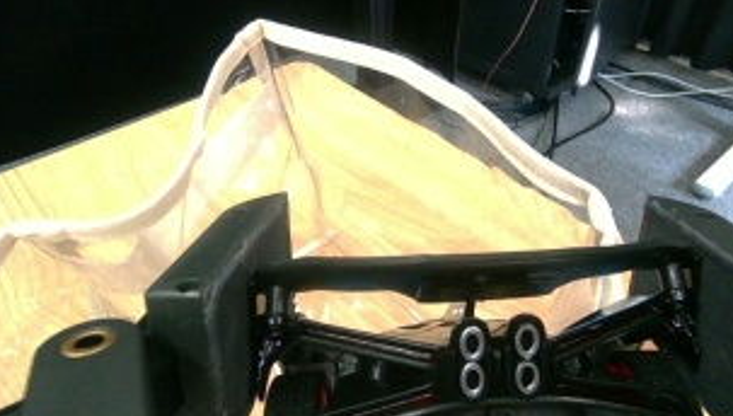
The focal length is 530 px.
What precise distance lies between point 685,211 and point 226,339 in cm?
8.1

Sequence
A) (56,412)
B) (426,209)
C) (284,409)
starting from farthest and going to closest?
(426,209) > (284,409) > (56,412)

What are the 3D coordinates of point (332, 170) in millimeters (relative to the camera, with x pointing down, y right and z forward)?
(-37, -32, 522)

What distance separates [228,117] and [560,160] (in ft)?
4.501

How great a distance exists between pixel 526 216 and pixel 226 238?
40.8 centimetres

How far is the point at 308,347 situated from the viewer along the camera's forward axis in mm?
87

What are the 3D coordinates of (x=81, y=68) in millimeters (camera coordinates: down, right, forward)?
(-295, -601, 1163)

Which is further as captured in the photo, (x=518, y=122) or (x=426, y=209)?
(x=518, y=122)

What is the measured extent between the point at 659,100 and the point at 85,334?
1.989 meters

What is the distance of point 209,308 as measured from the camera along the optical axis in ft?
0.236

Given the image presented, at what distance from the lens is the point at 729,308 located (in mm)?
75

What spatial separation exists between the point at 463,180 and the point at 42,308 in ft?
1.181

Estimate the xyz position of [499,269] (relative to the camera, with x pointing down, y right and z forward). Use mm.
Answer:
(10, 21, 82)

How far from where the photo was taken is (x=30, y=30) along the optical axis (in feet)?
3.504

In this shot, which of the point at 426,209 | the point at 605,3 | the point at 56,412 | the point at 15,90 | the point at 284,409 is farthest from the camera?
the point at 605,3

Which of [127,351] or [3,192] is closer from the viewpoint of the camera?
[127,351]

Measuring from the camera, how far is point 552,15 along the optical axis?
142.2 centimetres

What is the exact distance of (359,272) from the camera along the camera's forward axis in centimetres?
8.4

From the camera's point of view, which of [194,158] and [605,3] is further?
[605,3]

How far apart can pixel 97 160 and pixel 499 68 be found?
1.339m

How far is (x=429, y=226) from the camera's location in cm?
45.6

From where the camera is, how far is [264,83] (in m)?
0.315

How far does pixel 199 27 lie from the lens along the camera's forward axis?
128.8 cm
